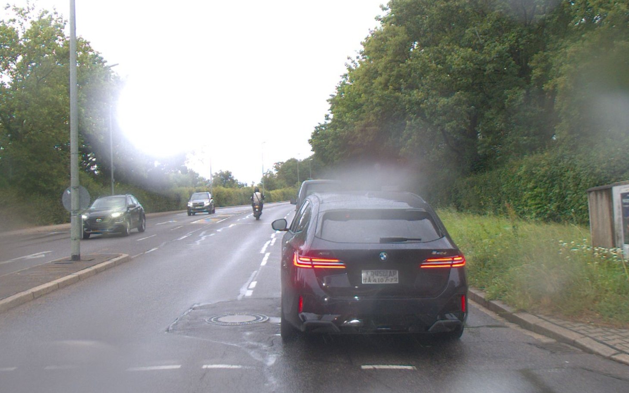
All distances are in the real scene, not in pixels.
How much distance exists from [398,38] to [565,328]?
83.7 feet

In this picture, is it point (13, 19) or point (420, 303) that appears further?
point (13, 19)

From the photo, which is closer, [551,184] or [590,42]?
[590,42]

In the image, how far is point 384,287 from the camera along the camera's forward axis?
614cm

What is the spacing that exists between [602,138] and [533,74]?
484cm

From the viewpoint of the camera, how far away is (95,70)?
42.6 metres

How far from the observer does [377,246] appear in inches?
244

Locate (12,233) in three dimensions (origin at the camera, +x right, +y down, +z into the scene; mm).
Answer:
(-14979, 1765, 34031)

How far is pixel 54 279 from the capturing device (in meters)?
11.5

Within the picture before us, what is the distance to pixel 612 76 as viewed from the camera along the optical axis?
64.4ft

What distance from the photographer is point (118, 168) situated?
51801 millimetres

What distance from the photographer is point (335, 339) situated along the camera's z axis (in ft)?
20.0

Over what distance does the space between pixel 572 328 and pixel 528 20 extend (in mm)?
22742

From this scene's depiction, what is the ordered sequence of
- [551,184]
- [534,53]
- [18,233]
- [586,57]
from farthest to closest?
[18,233]
[534,53]
[551,184]
[586,57]

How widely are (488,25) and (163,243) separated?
13.5m

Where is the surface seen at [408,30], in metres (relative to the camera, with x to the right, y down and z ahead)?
(4.11, -6.96, 30.75)

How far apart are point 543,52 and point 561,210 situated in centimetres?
792

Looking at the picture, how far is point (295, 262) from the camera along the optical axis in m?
6.11

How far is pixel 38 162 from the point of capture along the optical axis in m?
40.2

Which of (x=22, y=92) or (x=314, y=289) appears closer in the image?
(x=314, y=289)

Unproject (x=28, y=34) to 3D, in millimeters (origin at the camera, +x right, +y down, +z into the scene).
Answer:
(-16254, -8809, 38796)

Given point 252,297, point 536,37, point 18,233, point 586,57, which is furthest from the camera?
point 18,233

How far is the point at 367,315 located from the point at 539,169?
18.0 m
